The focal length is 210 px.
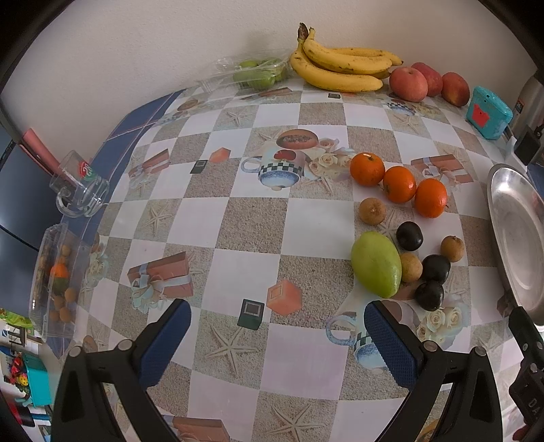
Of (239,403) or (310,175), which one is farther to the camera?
(310,175)

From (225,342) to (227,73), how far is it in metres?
0.411

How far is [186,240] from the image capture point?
21.2 centimetres

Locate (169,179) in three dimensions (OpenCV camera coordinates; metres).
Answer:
(-0.150, -0.086, 0.261)

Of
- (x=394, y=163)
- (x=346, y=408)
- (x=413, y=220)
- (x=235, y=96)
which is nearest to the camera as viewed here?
(x=346, y=408)

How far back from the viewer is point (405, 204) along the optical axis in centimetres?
18.6

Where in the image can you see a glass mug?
[80, 190]

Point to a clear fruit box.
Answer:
[56,282]

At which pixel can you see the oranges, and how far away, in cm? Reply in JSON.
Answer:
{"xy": [398, 184], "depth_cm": 16.4}

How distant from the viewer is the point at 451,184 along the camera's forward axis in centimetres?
18.2

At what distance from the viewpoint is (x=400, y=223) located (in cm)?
17.9

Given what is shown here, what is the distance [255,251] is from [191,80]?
1.703 ft

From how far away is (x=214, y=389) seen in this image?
14.5cm

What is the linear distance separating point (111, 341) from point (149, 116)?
504 mm

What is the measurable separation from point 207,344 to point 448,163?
354mm

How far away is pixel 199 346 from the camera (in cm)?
16.4

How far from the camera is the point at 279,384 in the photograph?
0.463 feet

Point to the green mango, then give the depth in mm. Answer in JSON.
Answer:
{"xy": [376, 264], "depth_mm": 137}

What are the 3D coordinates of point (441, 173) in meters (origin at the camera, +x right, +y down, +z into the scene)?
(0.208, -0.083, 0.190)

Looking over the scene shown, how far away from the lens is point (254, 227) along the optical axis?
204 millimetres

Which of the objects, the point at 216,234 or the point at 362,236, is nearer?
the point at 362,236
